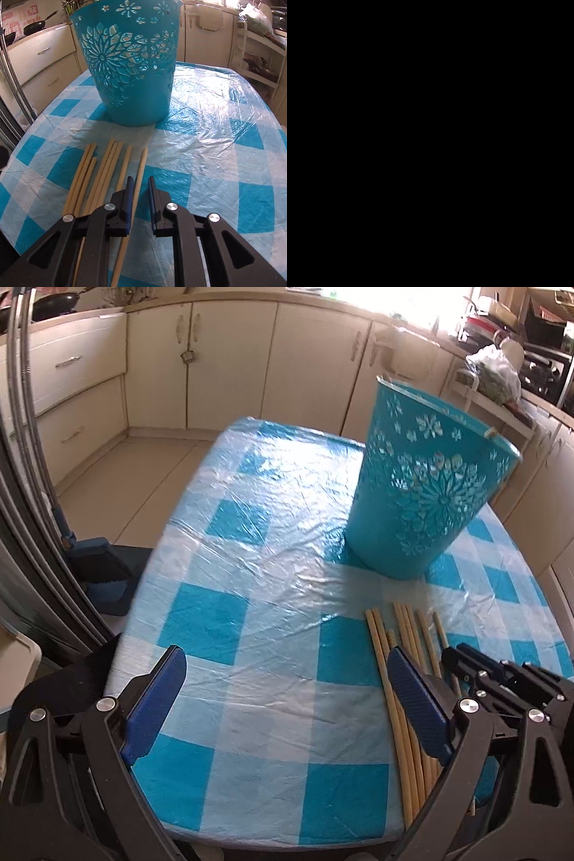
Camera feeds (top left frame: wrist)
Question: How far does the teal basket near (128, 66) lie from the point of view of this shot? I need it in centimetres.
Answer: In this image, the depth of the teal basket near (128, 66) is roughly 11.3 cm.

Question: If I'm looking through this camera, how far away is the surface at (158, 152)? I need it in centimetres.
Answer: Seen from the camera, the surface at (158, 152) lies at a depth of 15.4 cm.

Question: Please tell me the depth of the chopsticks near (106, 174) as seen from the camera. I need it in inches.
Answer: Relative to the camera, the chopsticks near (106, 174) sits at a depth of 5.3 in.

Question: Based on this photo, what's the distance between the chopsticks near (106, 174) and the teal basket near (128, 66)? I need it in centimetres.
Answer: The chopsticks near (106, 174) and the teal basket near (128, 66) are 11.0 cm apart.

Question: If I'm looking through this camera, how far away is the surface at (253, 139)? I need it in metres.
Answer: The surface at (253, 139) lies at roughly 0.150 m from the camera.

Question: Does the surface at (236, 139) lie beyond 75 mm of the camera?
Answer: yep

